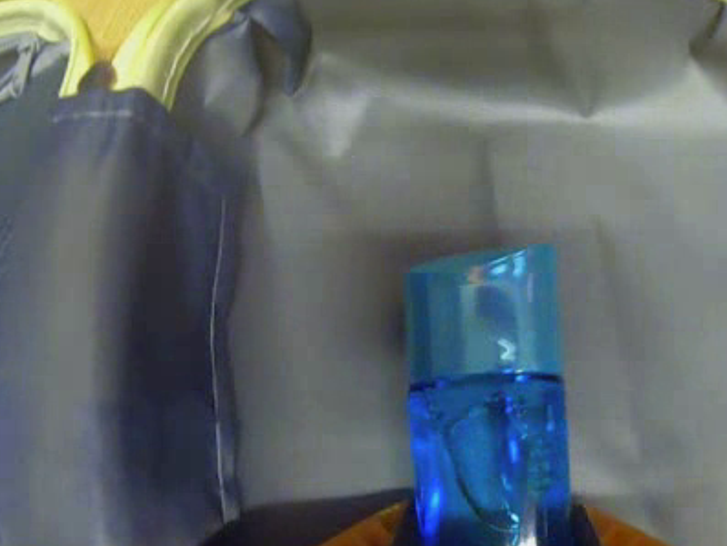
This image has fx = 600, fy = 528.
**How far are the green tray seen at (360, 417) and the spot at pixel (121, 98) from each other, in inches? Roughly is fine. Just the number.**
green tray not visible

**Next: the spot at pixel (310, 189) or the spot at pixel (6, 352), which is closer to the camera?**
spot at pixel (6, 352)

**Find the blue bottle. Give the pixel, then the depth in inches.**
(488, 460), 5 in

